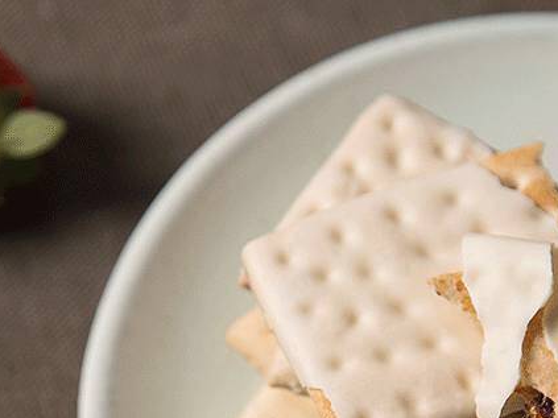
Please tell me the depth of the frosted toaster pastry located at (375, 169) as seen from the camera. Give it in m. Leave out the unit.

0.375

